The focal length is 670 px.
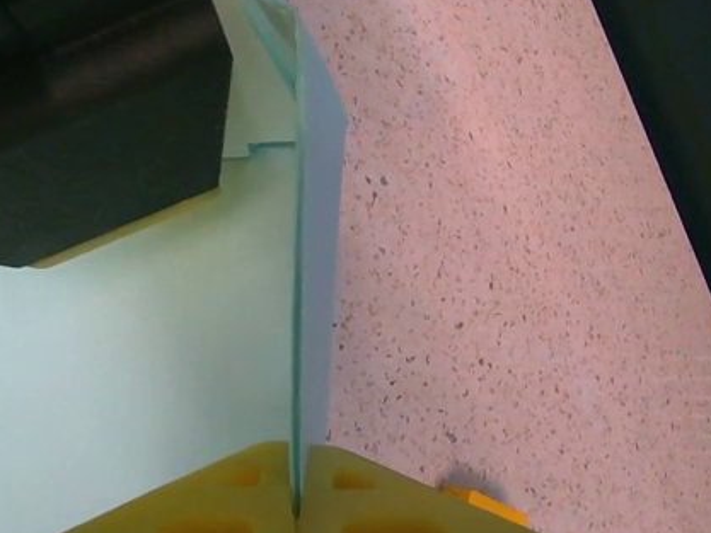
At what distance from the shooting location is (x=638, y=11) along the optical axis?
45.6 centimetres

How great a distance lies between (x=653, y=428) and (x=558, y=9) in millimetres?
252

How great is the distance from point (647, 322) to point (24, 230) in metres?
0.40

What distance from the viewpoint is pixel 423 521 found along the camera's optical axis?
0.07 meters

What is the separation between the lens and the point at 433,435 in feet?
0.91

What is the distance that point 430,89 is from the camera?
0.31 m

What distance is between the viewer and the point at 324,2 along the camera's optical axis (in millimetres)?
269

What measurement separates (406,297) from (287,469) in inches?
7.74

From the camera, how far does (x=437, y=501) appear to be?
0.07 m

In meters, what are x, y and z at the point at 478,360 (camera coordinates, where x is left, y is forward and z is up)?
(-0.053, 0.303, -0.041)

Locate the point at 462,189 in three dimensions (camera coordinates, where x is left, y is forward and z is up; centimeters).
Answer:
(-4.9, 31.4, 3.6)

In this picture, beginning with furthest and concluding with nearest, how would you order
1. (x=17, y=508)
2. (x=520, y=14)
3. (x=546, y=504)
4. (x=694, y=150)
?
1. (x=694, y=150)
2. (x=520, y=14)
3. (x=546, y=504)
4. (x=17, y=508)

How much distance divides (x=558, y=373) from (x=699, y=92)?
242 millimetres

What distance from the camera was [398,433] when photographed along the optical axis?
0.862ft

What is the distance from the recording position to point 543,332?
13.42 inches

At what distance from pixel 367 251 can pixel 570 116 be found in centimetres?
19.3

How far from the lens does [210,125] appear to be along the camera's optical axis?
0.09 meters

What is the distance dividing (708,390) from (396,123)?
0.31m

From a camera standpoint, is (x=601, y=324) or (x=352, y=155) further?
(x=601, y=324)

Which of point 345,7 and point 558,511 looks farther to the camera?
point 558,511

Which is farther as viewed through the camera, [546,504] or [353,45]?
[546,504]

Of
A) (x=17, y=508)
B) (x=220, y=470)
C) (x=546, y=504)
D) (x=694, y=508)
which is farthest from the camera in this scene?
(x=694, y=508)

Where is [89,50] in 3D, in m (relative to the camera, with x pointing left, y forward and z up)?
(0.030, 0.071, 0.024)
